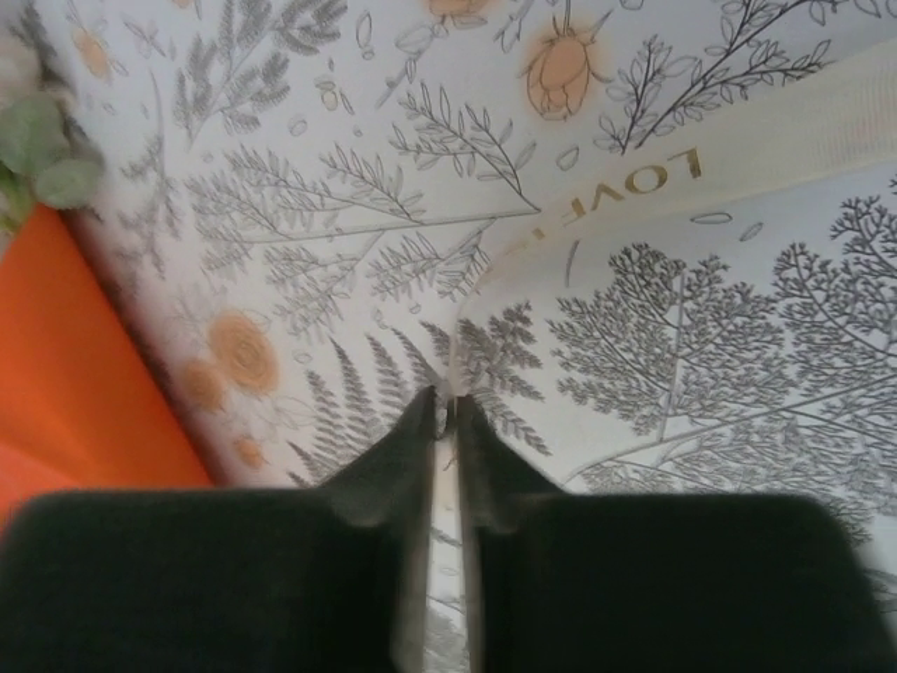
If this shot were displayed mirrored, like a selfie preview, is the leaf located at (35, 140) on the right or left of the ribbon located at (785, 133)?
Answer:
right
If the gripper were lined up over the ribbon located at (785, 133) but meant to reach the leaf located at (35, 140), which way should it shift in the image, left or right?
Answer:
left
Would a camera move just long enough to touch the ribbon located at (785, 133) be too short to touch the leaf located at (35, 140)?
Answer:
yes
